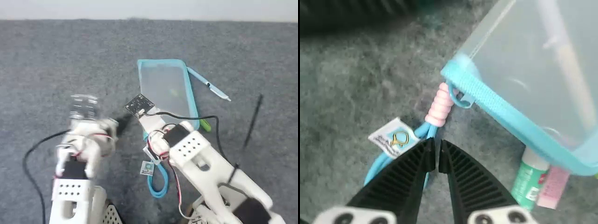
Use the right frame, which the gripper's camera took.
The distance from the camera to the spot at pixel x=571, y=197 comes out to 0.182 m.
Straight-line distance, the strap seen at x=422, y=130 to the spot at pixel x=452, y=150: 0.043 m.
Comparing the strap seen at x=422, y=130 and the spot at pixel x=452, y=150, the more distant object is the strap seen at x=422, y=130.
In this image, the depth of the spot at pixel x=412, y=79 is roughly 0.163 m.
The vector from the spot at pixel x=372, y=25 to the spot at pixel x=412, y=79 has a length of 0.048 m.
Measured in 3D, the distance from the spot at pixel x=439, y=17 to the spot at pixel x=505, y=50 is 0.055 m.
